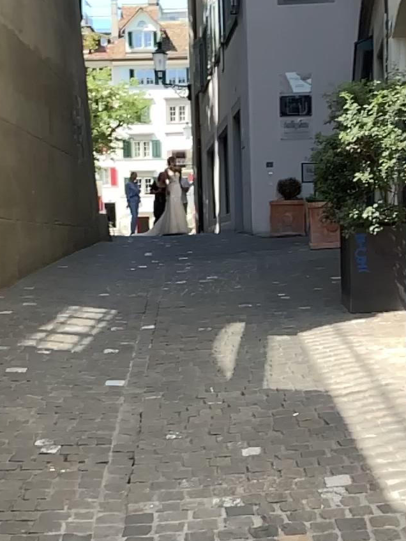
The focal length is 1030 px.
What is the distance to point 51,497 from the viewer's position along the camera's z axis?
3827mm

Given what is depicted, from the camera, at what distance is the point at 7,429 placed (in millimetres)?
4691

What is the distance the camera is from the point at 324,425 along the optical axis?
4.58 metres

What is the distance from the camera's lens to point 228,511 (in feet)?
11.9
